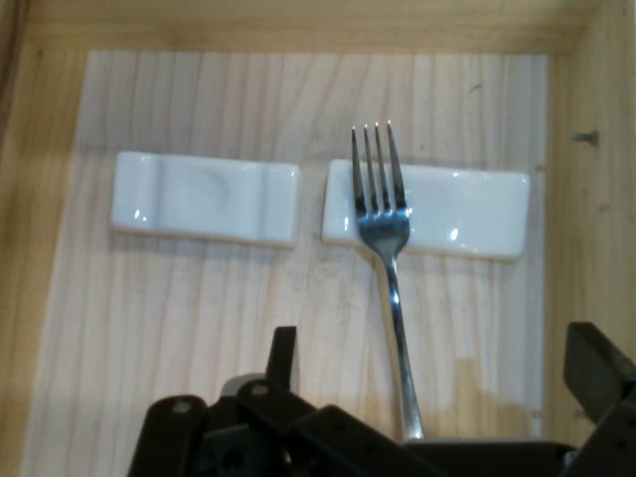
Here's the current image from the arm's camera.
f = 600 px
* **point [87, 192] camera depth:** 0.355 m.
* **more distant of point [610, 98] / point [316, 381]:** Point [316, 381].
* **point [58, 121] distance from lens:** 0.366 m.
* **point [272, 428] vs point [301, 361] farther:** Point [301, 361].
